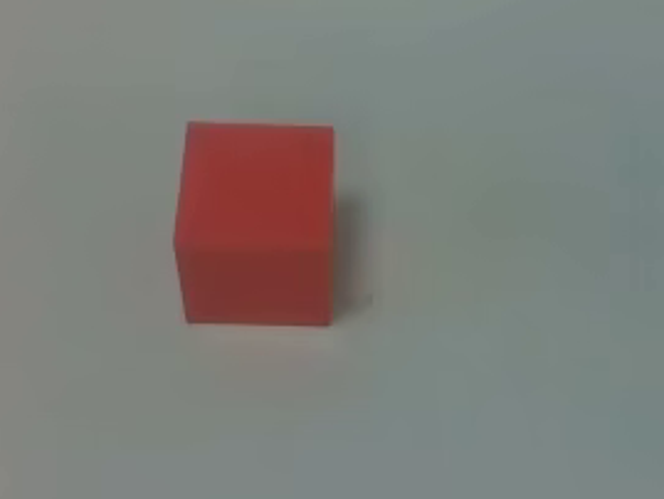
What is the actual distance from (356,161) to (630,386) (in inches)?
4.30

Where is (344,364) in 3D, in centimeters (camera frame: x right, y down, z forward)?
(0.3, 3.1, 40.8)

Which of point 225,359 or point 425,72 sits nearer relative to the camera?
point 225,359

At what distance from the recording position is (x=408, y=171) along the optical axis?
451 mm

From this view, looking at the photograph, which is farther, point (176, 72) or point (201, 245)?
point (176, 72)

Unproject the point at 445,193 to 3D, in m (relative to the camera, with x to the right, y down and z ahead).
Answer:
(0.034, -0.017, 0.445)

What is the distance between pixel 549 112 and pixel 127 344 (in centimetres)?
15.1

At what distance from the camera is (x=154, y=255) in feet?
1.413

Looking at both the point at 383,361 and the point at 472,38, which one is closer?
the point at 383,361

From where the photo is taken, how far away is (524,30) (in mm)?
488

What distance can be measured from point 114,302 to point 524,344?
0.113m

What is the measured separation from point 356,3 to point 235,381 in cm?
15.1

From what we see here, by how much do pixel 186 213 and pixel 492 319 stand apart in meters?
0.091

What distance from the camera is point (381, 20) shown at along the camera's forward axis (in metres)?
0.491

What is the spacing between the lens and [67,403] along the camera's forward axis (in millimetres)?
400

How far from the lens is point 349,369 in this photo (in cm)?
40.7

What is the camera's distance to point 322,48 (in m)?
0.482

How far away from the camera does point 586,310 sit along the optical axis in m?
0.420

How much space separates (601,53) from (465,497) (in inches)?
6.69

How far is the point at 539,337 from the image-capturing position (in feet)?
1.358

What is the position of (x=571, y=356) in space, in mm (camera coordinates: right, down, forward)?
(66, 30, 410)
